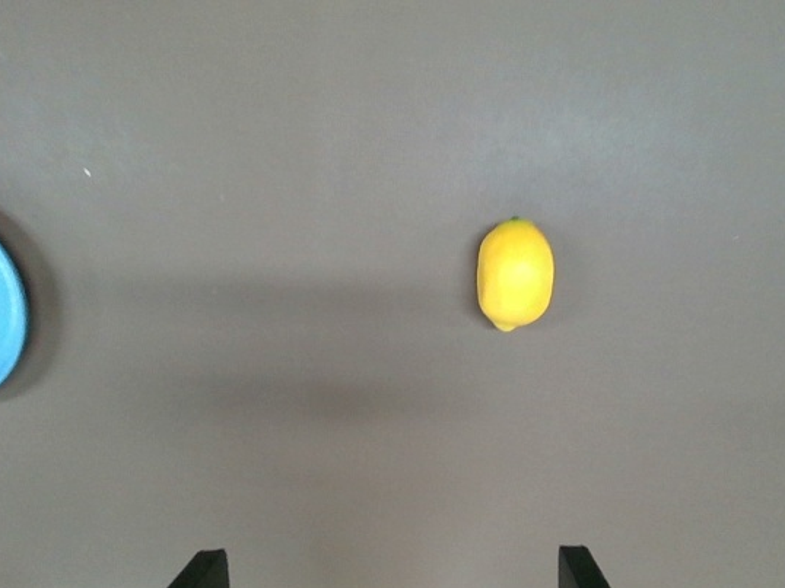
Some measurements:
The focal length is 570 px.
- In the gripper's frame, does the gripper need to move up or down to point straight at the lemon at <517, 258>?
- Shift up.
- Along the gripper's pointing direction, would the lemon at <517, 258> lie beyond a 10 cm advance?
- Yes
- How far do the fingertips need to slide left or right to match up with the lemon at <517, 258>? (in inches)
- Estimate: 3.1 in to the right.
